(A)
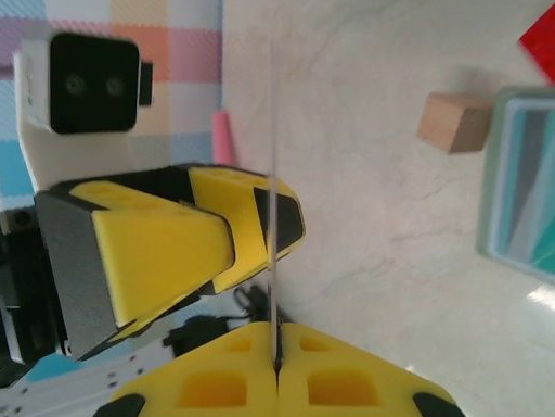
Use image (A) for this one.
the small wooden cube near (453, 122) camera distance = 25.2 centimetres.
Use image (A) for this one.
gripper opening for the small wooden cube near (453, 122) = 4.0 centimetres.
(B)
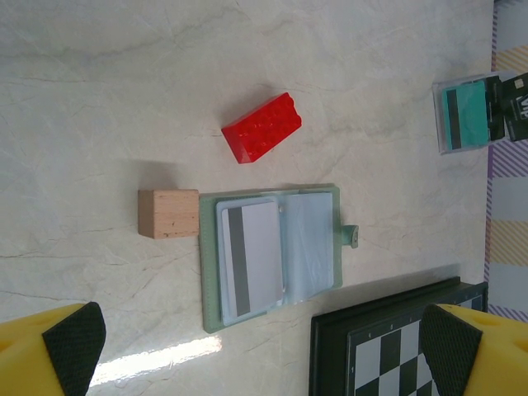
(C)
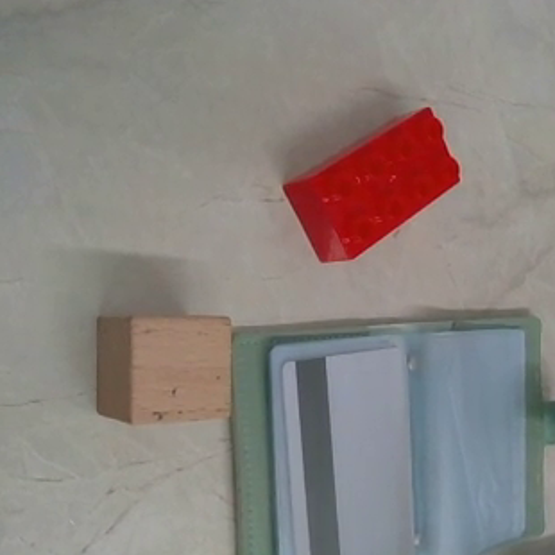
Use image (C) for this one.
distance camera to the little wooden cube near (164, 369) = 19.3 centimetres.
